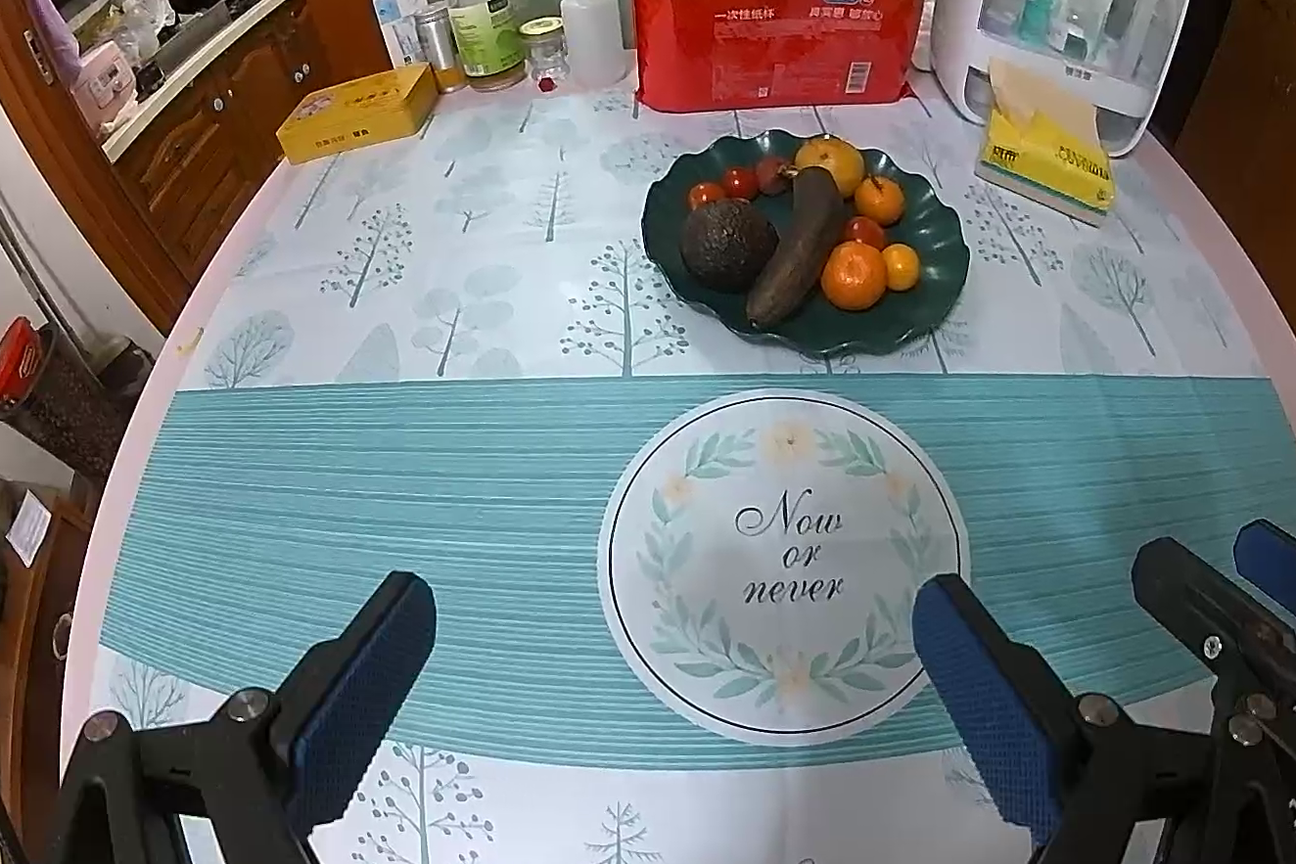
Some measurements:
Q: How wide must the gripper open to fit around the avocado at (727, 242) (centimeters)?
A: 5.7
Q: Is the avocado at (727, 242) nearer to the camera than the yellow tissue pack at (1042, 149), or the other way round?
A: avocado
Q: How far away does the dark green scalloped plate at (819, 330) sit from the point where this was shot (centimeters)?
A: 37.7
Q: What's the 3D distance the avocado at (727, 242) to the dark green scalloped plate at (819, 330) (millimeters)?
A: 82
